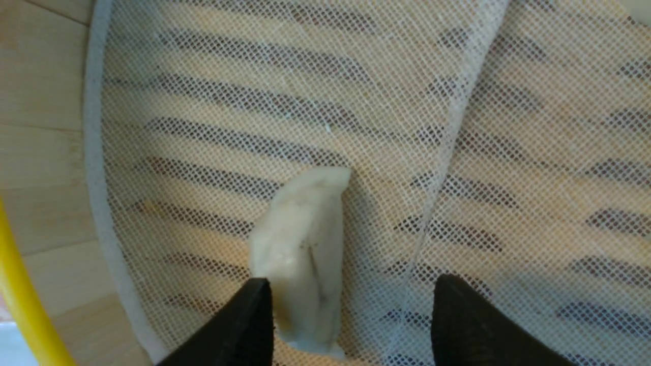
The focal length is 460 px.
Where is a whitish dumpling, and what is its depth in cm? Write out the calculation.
Position in the image: (297, 234)
Opposite edges: (249, 260), (341, 263)
Span in the image = √((341 − 249)² + (263 − 260)²) = 92 px
Real span ≈ 2.5 cm
Distance from the camera = focal length × real span ÷ span in the image = 460 × 2.5 ÷ 92 = 12.5 cm
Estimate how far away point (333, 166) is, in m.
0.135
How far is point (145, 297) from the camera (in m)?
0.145
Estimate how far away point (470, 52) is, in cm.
12.6
